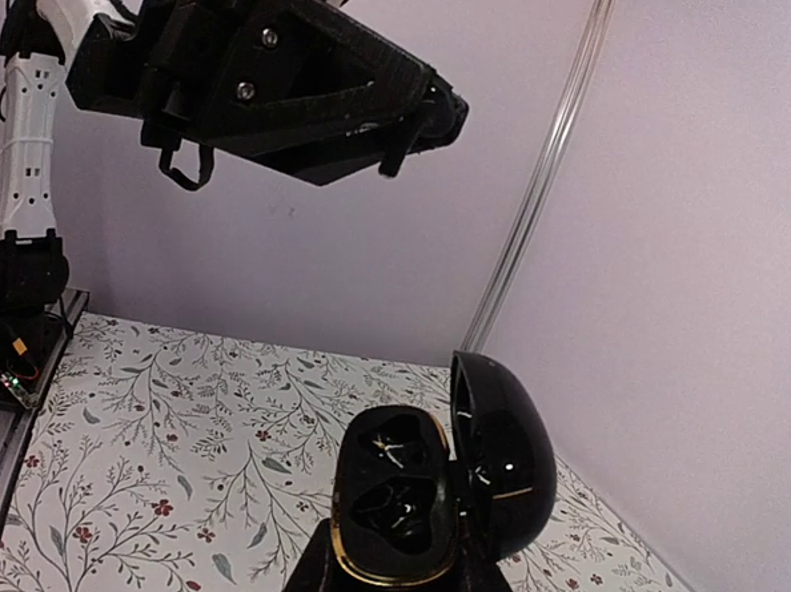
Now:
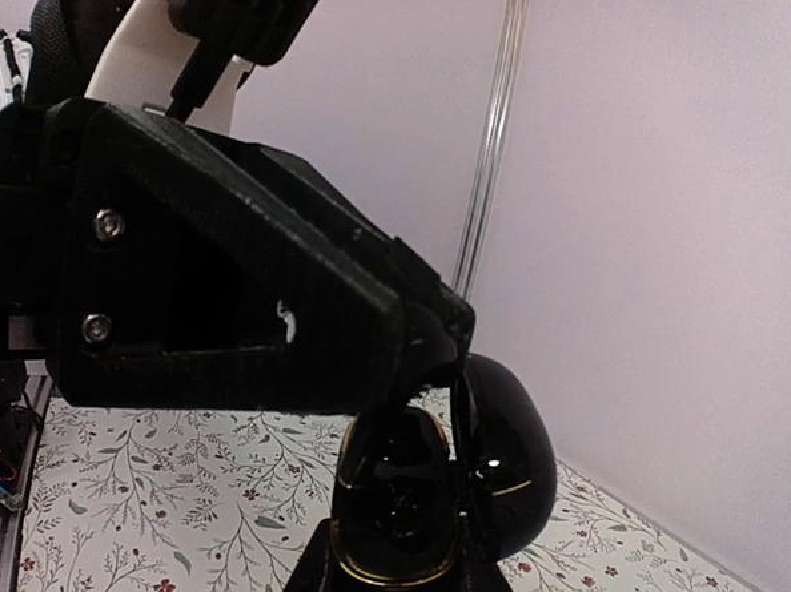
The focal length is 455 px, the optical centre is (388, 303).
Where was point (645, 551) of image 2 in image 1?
[632, 567]
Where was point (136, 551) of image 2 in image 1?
[141, 468]
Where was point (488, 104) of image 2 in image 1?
[557, 104]
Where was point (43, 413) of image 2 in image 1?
[73, 323]
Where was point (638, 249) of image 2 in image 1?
[681, 270]
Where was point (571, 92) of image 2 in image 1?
[641, 106]
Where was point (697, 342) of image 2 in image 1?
[721, 372]
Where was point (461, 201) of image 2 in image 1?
[516, 194]
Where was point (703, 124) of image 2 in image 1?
[764, 159]
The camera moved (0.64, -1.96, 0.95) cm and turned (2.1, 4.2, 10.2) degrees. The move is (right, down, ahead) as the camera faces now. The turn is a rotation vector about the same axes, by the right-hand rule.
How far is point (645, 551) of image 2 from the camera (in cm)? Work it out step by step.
Match in image 1: (632, 567)
Lens distortion: too large to triangulate
Depth ≈ 44.0 cm
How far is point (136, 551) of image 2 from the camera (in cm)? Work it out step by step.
Match in image 1: (141, 468)
Lens distortion: too large to triangulate
Depth ≈ 32.4 cm
